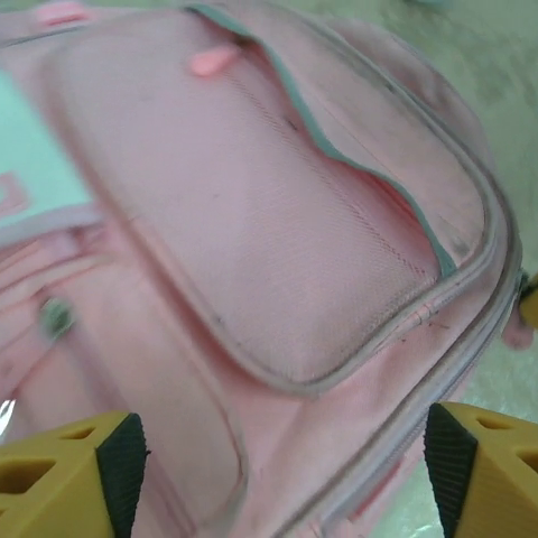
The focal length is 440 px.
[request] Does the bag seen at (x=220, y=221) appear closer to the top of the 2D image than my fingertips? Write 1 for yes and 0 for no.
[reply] 1
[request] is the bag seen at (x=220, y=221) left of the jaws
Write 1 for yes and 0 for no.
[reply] 1
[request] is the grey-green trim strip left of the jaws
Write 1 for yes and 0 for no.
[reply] 1
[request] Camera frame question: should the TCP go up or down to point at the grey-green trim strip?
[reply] up
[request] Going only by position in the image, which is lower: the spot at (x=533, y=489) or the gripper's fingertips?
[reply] the spot at (x=533, y=489)
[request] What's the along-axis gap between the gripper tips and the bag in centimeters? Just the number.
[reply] 10.6
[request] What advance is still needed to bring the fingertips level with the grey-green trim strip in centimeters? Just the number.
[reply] 20.7
